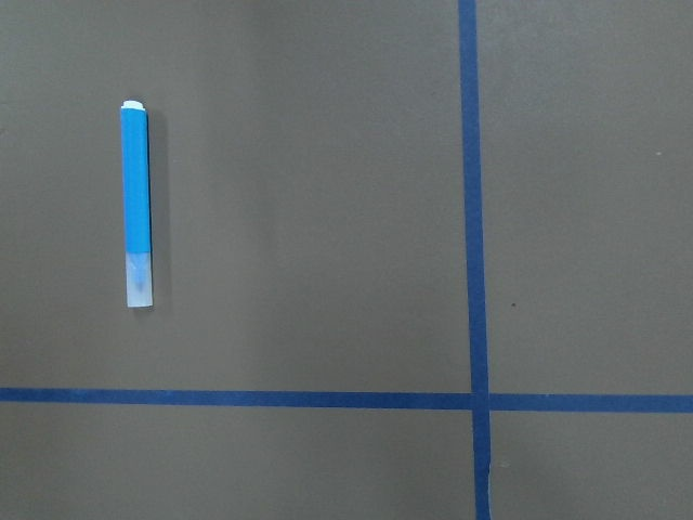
### how much farther is the spot at pixel (34, 251) compared to the spot at pixel (512, 196)
Use a full sentence.
The depth of the spot at pixel (34, 251) exceeds that of the spot at pixel (512, 196) by 0.059 m.

### Guess how far the spot at pixel (167, 33) is from the lens. Use a full sentence.
The spot at pixel (167, 33) is at a depth of 0.331 m.

### farther from camera: the spot at pixel (192, 108) than the spot at pixel (637, 379)? True or false?
True.

### What's the distance from my viewpoint to the spot at pixel (445, 428)? Use a full sentence.
Seen from the camera, the spot at pixel (445, 428) lies at a depth of 0.301 m.

### I want to know how far the spot at pixel (282, 121) is from the camera. Use a full sentence.
The depth of the spot at pixel (282, 121) is 0.317 m.

### how far is the spot at pixel (445, 428) from the spot at pixel (192, 108) in real life
Use a full sentence.
Measured in 3D, the distance from the spot at pixel (192, 108) to the spot at pixel (445, 428) is 0.259 m.

